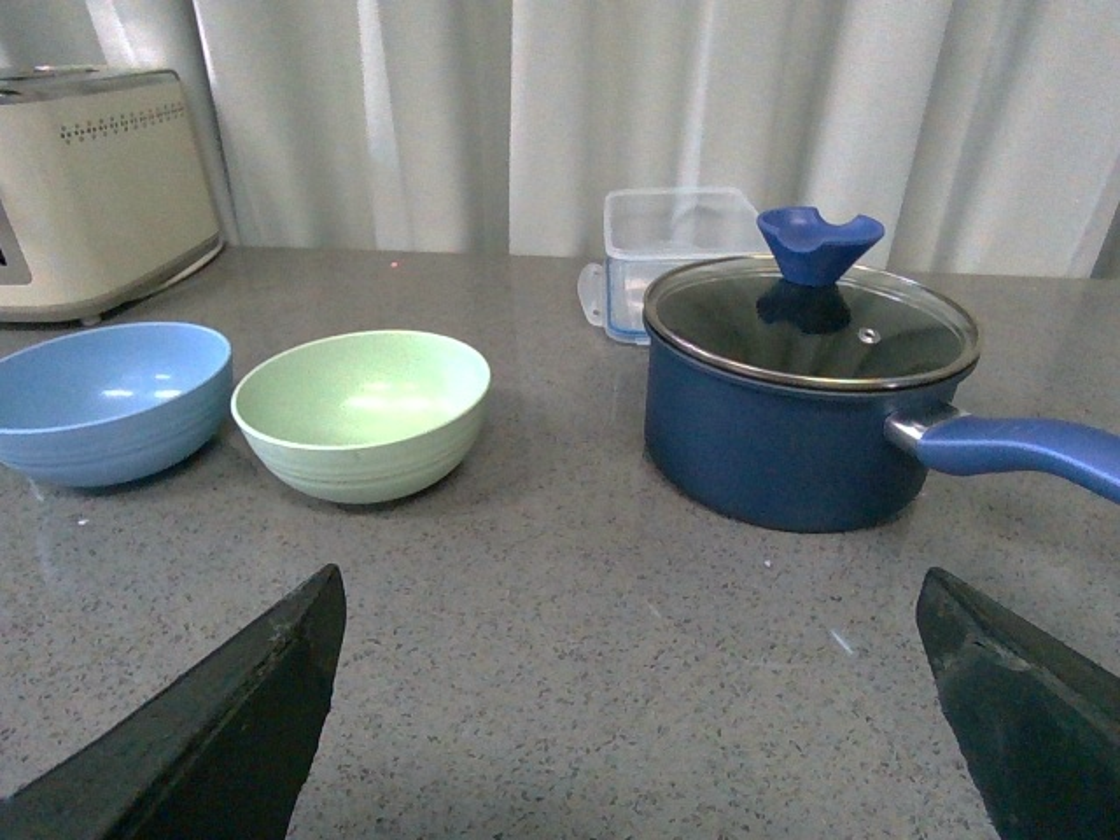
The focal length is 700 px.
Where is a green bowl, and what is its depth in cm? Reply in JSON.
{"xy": [359, 419], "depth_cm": 42.4}
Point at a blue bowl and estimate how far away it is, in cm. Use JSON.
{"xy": [63, 401], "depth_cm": 41.9}
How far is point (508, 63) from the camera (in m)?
0.673
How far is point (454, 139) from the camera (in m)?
0.708
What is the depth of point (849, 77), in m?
0.630
